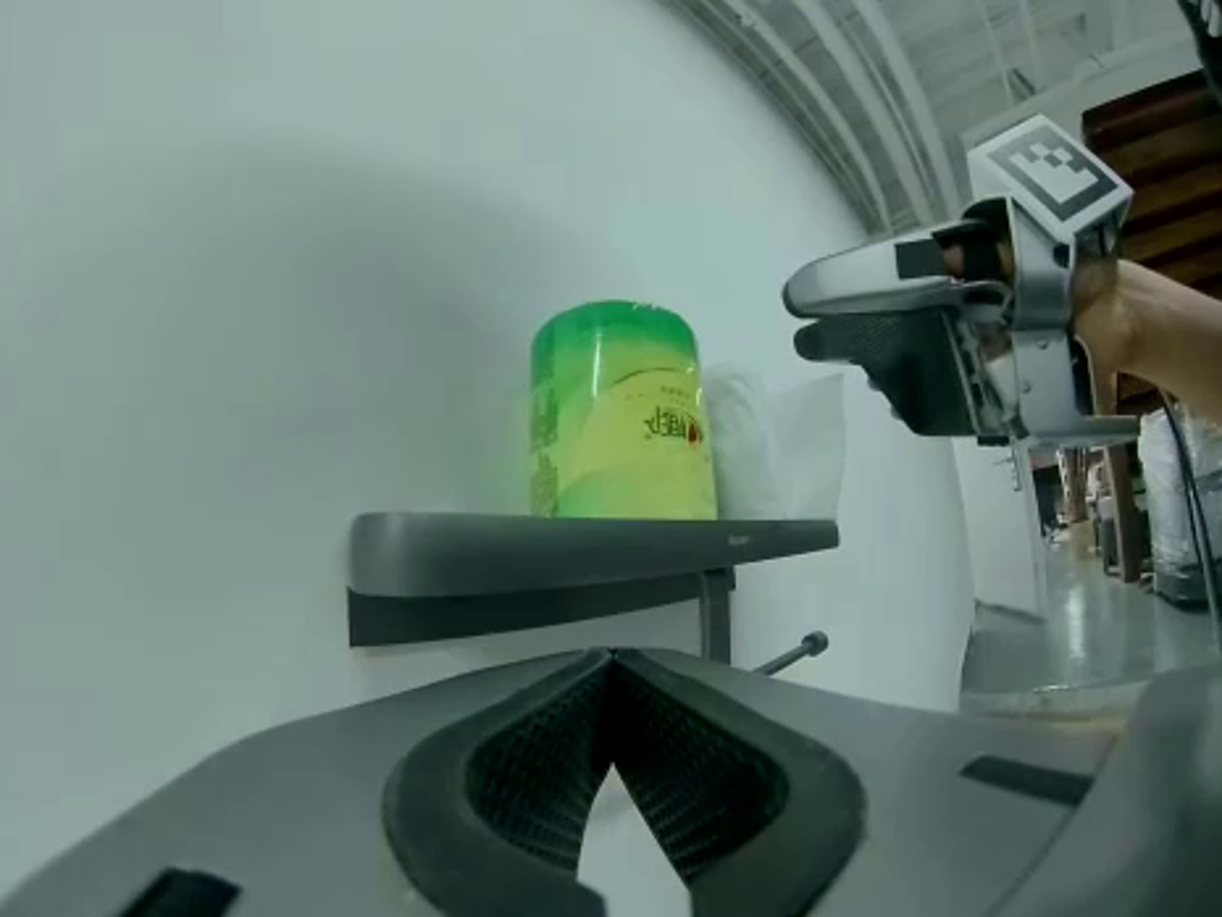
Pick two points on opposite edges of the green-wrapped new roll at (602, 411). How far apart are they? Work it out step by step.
Actual span ≈ 7.6 cm
Endpoints: (532, 411), (702, 411)
Span in pixels = 702 − 532 = 170 px
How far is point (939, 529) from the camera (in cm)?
112.0
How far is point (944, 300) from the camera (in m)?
0.144
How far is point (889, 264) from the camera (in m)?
0.144
